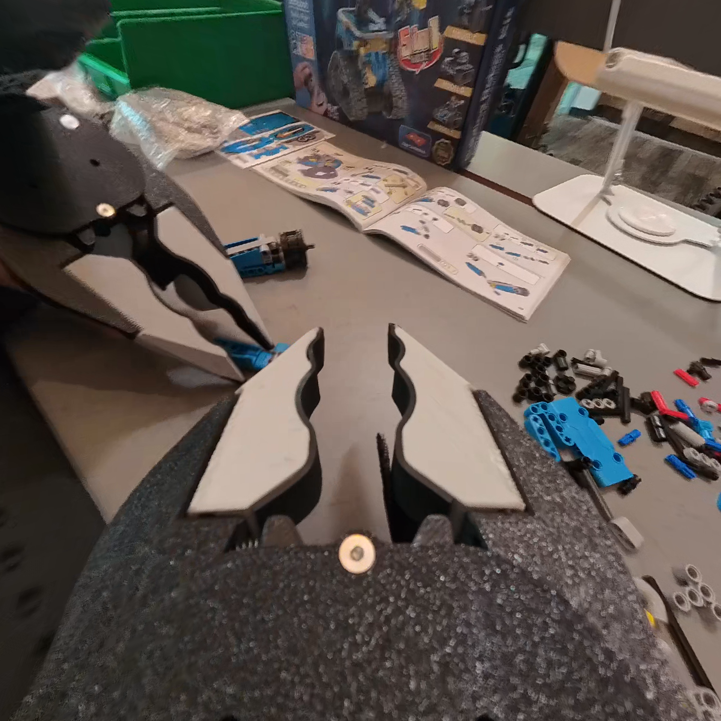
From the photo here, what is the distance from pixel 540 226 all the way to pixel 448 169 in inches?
6.10

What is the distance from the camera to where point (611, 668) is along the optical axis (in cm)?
4.0

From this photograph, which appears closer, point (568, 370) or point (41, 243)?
point (41, 243)

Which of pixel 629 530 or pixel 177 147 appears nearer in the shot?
pixel 629 530

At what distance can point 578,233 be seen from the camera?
354 mm

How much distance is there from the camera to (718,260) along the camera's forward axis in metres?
0.334

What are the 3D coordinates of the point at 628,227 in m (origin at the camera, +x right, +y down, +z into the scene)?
(0.314, -0.156, 0.354)

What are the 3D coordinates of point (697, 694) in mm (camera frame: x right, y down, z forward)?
(144, 143, 129)

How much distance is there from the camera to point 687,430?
0.667ft

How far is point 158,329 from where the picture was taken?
162 millimetres

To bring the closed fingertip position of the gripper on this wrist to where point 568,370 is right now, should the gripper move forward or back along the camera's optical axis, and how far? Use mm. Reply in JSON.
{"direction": "forward", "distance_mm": 84}

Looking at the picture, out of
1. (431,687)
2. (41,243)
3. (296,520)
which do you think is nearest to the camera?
(431,687)

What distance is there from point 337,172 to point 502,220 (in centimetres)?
21.1

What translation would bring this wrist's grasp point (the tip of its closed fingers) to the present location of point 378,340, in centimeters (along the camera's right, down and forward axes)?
(1.5, -0.1, 8.7)

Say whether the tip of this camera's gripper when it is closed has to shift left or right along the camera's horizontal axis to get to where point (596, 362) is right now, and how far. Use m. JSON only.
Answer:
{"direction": "right", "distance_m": 0.185}

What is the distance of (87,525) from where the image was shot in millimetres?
146

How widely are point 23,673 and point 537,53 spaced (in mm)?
3123

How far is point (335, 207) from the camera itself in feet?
1.066

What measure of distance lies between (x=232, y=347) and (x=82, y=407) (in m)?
0.095

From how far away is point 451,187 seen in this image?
0.395 m

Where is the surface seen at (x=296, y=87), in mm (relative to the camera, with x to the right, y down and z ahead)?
(-106, -451, 500)

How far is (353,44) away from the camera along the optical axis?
0.396 metres

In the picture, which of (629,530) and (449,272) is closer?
(629,530)

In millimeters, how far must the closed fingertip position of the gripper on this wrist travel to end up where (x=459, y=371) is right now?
109

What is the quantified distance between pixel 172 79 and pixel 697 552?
2.279 feet

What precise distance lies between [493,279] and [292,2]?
48.3 cm

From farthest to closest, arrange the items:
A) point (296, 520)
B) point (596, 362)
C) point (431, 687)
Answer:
point (596, 362), point (296, 520), point (431, 687)
